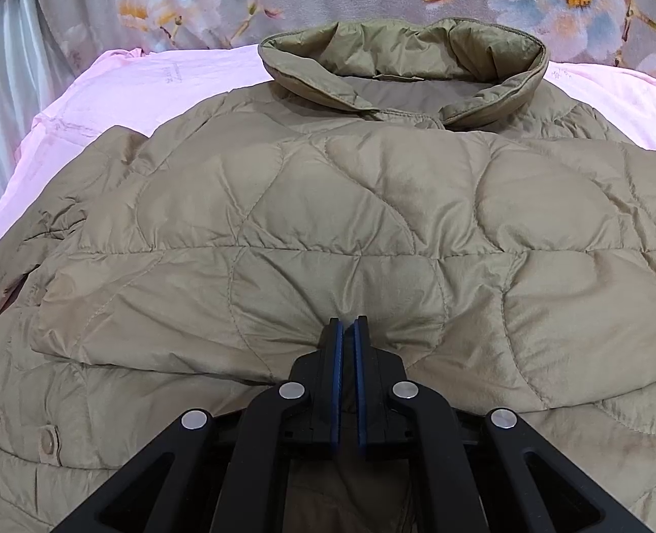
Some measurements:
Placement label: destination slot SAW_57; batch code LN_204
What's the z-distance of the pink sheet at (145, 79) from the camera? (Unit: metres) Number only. 0.351
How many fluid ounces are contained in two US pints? Two US pints contain 32 US fluid ounces.
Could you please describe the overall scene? An olive-tan quilted jacket with a stand-up collar is spread out over pink fabric, with floral-patterned fabric behind it. A black two-fingered gripper with blue inner edges extends from the bottom of the view and meets the front of the garment.
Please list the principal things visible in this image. Quilted jacket, pink fabric, floral fabric, black gripper
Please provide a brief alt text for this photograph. Gripper reaching toward a quilted jacket
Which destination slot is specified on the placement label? SAW_57
